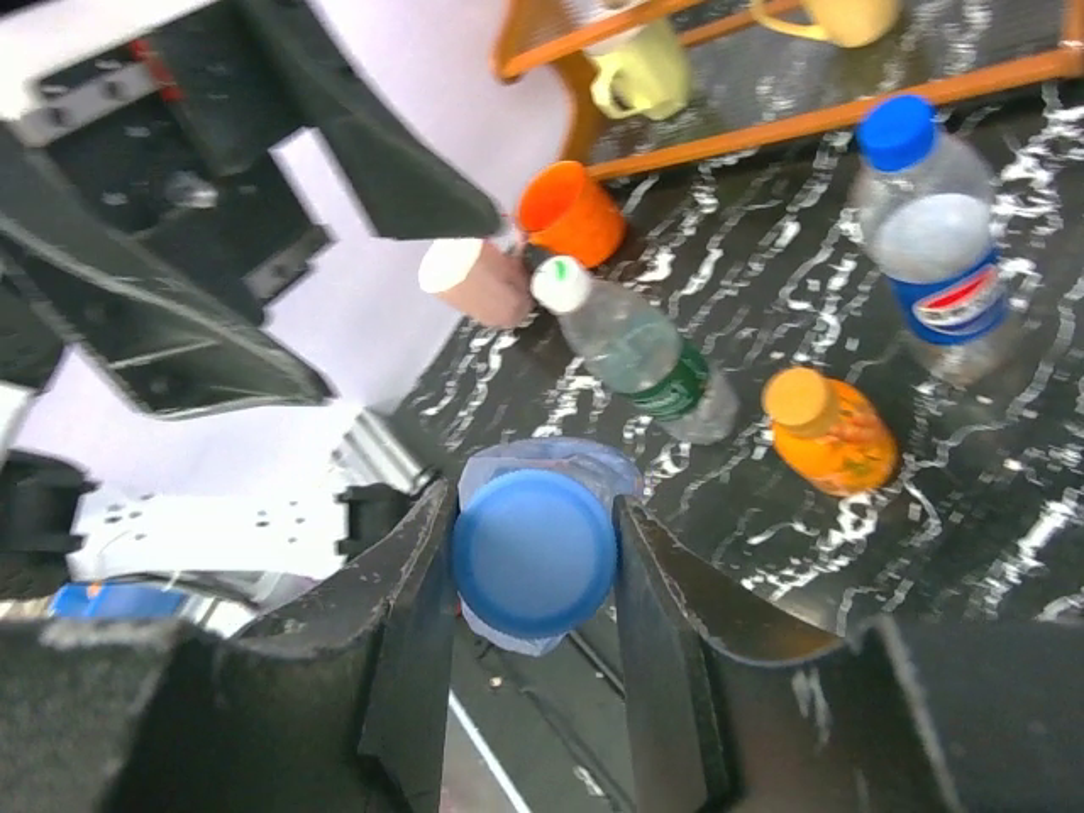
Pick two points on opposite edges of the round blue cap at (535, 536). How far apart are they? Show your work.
Real size ~ 3.1 cm
Opposite edges: (535, 470), (535, 637)
Apparent size = 637 - 470 = 167 px
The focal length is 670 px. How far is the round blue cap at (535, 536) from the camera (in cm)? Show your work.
Depth = focal length * real size / apparent size = 670 * 3.1 / 167 = 12.4 cm
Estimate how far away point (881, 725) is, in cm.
3.5
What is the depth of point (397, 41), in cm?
71.6
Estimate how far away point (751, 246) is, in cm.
61.3
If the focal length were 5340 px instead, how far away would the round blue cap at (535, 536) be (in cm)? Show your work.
Depth = focal length * real size / apparent size = 5340 * 3.1 / 167 = 99.1 cm
